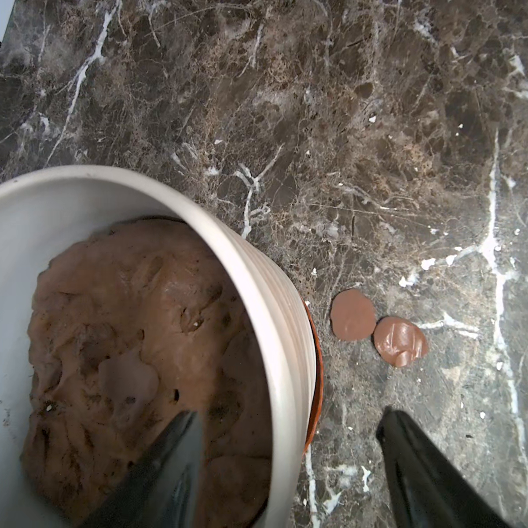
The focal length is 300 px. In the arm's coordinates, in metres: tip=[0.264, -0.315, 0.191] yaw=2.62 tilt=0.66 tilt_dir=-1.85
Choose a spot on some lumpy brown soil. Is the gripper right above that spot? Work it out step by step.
Lumpy brown soil: pixel (131, 320)
Spot straight below the gripper: (292, 419)
Error right in the picture: about -0.108 m
Error up in the picture: about 0.028 m
Picture right, in the arm's axes = (cos(yaw), sin(yaw)) = (cos(2.62), sin(2.62)) = (-0.867, 0.498)
Picture up, in the arm's axes = (-sin(yaw), cos(yaw)) = (-0.498, -0.867)
Move = error right * picture right + error up * picture up = -0.108 * (-0.867, 0.498) + 0.028 * (-0.498, -0.867) = (0.080, -0.078) m
New position = tip + move = (0.264, -0.315) + (0.080, -0.078) = (0.344, -0.393) m
Length of the move = sqrt(0.080^2 + (-0.078)^2) = 0.112 m
Lined up (within 0.02 m)? 0.112 >= 0.02, so no
